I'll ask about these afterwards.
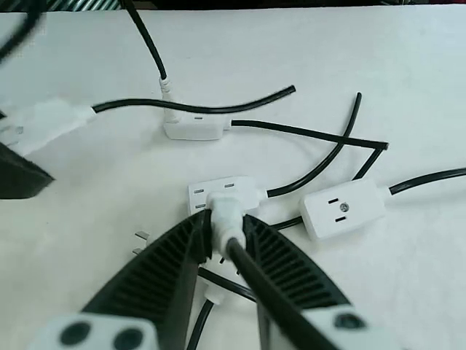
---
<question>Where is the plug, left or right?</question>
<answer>Right</answer>
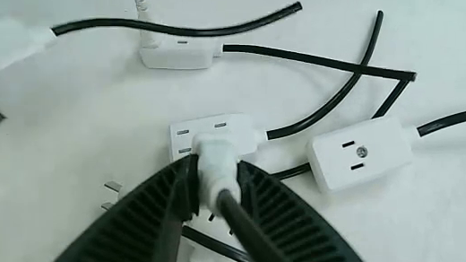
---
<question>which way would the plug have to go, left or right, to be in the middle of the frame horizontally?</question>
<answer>Left</answer>
